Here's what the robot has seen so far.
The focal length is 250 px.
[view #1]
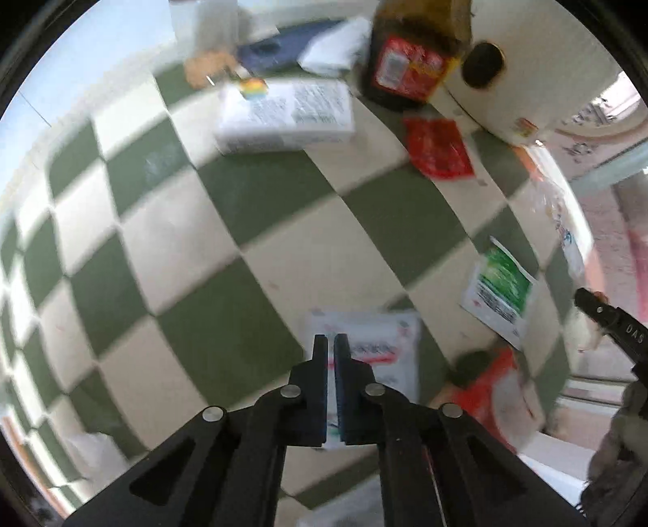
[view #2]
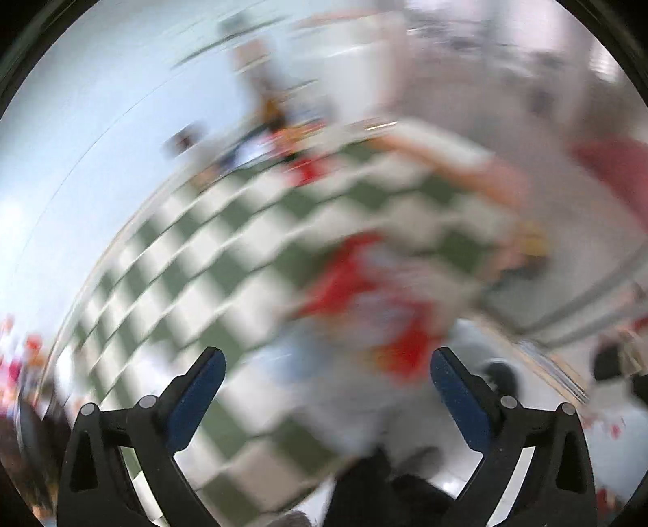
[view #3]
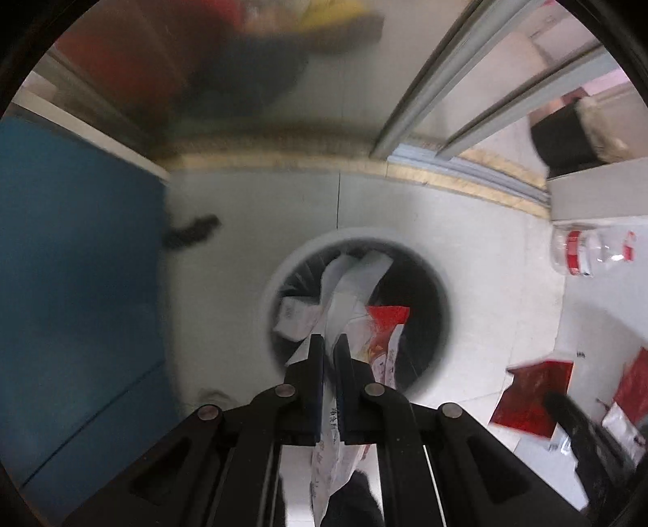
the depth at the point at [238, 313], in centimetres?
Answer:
51.7
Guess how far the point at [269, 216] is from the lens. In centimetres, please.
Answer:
52.3
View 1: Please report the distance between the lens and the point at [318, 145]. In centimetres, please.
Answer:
19.1
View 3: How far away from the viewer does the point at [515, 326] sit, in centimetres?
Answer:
58.3
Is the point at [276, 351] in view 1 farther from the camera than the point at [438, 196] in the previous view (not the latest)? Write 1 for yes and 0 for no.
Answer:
0
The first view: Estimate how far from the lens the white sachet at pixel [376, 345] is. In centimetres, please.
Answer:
16.6
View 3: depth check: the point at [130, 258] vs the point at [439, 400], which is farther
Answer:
point at [439, 400]
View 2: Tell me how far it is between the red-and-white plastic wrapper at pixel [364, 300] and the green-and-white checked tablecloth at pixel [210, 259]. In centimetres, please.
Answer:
25.4
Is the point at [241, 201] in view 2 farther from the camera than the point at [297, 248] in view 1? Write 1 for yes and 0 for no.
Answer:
1
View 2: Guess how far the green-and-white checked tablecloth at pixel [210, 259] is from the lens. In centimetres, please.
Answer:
37.7
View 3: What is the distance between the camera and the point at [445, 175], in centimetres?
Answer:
55.2
